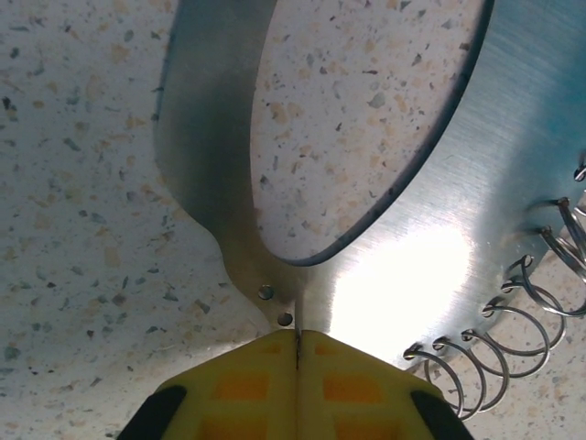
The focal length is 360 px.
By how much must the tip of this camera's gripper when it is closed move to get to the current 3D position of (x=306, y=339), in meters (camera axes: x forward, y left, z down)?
(-0.010, -0.002, -0.006)

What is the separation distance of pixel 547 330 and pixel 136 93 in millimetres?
144

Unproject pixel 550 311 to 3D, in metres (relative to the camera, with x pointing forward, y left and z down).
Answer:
(0.111, -0.081, 0.029)

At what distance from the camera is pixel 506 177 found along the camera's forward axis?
10.3 centimetres

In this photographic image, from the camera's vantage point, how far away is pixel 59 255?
0.085 meters

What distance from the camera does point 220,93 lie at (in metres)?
0.083

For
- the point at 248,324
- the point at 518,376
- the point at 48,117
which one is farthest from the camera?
the point at 518,376

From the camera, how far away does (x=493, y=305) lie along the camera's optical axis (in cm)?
11.3

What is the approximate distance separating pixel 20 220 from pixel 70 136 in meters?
0.023

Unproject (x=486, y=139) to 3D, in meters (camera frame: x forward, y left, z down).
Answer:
(0.099, -0.054, -0.022)

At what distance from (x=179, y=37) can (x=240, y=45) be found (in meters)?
0.013

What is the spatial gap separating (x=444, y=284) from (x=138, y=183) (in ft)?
0.295

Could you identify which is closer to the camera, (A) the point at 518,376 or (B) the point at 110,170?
(B) the point at 110,170

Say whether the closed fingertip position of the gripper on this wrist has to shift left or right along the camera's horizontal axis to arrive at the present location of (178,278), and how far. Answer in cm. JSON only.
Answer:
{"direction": "left", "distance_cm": 3.1}

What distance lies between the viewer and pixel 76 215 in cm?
8.4

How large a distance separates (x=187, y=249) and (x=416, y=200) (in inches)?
2.48

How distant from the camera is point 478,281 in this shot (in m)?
0.109

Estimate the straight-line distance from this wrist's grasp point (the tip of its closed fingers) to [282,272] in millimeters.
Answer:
21

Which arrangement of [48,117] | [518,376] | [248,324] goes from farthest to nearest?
[518,376] → [248,324] → [48,117]

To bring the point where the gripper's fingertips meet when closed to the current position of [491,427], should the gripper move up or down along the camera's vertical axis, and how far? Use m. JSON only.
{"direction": "down", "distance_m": 0.040}

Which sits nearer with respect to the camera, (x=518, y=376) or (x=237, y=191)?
(x=237, y=191)

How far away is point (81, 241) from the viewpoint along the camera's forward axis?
0.279 ft

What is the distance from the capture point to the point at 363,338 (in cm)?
10.6

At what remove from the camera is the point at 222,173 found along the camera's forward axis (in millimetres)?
88

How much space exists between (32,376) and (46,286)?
0.082 ft

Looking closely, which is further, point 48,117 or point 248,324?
point 248,324

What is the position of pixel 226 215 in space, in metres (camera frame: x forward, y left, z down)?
(0.090, 0.017, -0.001)
